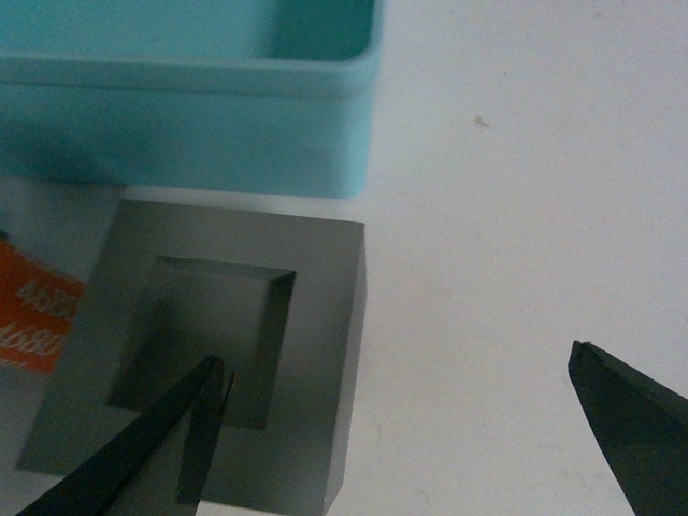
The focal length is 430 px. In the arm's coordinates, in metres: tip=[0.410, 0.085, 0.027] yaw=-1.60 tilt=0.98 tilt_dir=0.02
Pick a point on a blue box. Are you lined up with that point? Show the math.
Blue box: pixel (244, 96)
Where the gripper would land, going straight down: (374, 413)
Gap right in the image ~ -0.046 m
Gap up in the image ~ 0.096 m
Image right, in the arm's axes = (cos(yaw), sin(yaw)) = (cos(-1.60), sin(-1.60)) = (-0.029, -1.000)
Image up, in the arm's axes = (-sin(yaw), cos(yaw)) = (1.000, -0.029)
Move = gap right * image right + gap up * image up = -0.046 * (-0.029, -1.000) + 0.096 * (1.000, -0.029) = (0.097, 0.043) m
New position = tip + move = (0.410, 0.085) + (0.097, 0.043) = (0.507, 0.128) m
Length of the move = sqrt(0.097**2 + 0.043**2) = 0.106 m
Lined up (within 0.02 m)? 0.106 >= 0.02, so no
